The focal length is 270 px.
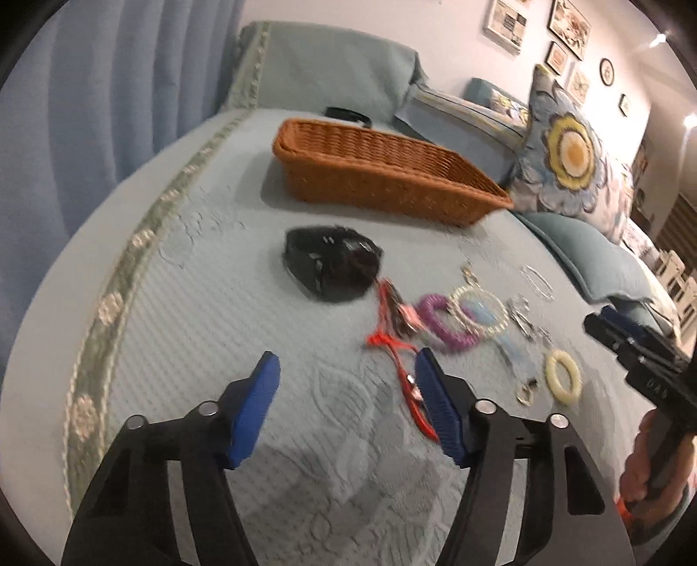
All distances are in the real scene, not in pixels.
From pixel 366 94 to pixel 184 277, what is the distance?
114.3 centimetres

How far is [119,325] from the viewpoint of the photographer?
131 millimetres

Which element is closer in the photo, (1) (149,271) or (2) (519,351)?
(1) (149,271)

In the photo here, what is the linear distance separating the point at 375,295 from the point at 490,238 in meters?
0.231

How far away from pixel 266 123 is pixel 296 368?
67.1cm

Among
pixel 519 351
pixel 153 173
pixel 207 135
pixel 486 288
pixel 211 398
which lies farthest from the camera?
pixel 207 135

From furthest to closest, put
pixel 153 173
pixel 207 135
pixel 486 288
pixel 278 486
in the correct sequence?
pixel 207 135
pixel 153 173
pixel 486 288
pixel 278 486

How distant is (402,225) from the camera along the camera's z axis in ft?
0.930

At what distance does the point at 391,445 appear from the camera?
12.5 cm

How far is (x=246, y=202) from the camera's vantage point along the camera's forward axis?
258mm

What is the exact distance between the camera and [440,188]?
0.807 ft

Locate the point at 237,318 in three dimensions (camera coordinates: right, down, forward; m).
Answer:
(-0.070, 0.019, 0.159)

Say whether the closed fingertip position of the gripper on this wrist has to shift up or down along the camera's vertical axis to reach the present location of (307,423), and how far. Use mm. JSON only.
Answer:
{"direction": "down", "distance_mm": 35}

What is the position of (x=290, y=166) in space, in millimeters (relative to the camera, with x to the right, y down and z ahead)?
(-54, -115, 229)

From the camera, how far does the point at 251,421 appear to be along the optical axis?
76mm

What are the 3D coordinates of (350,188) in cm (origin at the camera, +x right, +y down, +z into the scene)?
(0.3, -10.1, 25.8)

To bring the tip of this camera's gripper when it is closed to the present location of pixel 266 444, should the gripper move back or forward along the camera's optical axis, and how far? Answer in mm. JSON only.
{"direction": "back", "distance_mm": 18}

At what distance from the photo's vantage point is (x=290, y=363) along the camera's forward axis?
147 millimetres

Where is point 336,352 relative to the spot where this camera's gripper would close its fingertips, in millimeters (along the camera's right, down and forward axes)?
(-7, 4, 28)

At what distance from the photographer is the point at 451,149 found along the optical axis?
2.276ft

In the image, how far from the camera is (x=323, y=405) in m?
0.133

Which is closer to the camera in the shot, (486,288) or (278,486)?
(278,486)

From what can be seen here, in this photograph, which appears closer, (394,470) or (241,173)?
(394,470)

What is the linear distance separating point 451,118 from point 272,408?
3.082 ft

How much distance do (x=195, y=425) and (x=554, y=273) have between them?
47.7cm

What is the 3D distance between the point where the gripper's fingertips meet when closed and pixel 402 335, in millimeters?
59

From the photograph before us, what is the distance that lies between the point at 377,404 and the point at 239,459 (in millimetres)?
93
